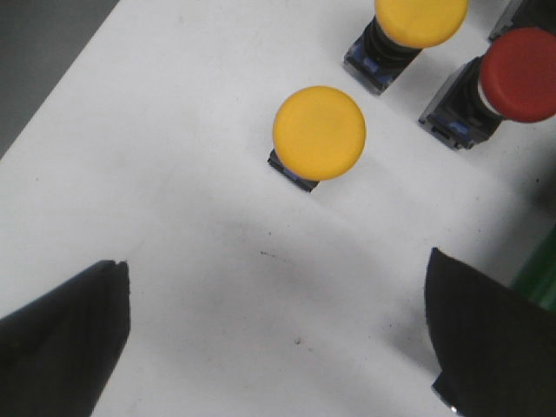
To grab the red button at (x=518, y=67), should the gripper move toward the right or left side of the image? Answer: Right.
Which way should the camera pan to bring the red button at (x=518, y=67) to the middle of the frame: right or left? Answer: Right.
